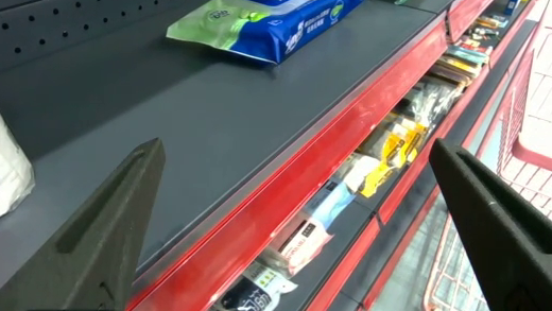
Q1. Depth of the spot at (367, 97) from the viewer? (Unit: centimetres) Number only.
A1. 32.7

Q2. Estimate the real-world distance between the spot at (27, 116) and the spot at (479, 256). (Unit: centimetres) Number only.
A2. 33.5

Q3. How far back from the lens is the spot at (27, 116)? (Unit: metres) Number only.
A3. 0.289

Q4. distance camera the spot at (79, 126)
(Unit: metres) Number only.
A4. 0.280

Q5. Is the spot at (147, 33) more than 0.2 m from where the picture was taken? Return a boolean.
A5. True

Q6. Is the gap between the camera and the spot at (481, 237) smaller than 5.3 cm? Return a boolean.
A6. False

